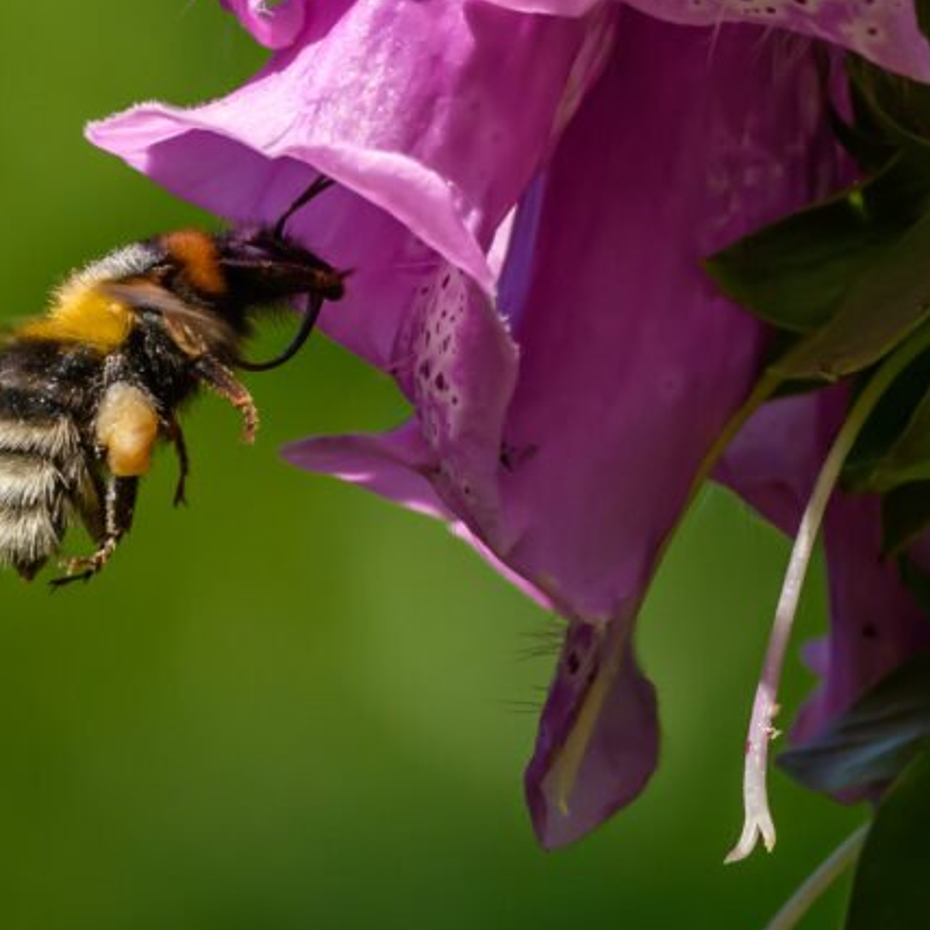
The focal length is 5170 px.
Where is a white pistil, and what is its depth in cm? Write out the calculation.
Position in the image: (781, 642)
Opposite edges: (737, 857), (865, 398)
Size in the image = √((865 − 737)² + (857 − 398)²) = 477 px
Physical size ≈ 2.0 cm
Distance = focal length × physical size / size in the image = 5170 × 2.0 / 477 = 21.7 cm
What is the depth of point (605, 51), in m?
0.226
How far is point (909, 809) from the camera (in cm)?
23.2
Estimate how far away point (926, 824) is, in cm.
23.2
